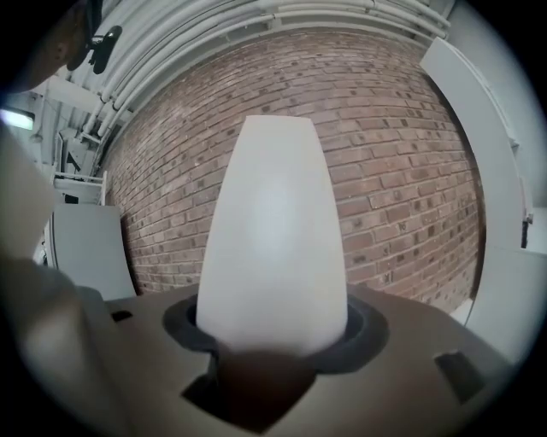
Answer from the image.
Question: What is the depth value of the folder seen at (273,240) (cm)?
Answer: 6.6

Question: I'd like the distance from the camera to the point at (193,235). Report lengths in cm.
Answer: 51.4

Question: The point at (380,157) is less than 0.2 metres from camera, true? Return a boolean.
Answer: False

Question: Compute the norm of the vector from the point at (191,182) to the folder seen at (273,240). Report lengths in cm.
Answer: 60.7

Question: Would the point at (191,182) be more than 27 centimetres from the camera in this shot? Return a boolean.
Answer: True

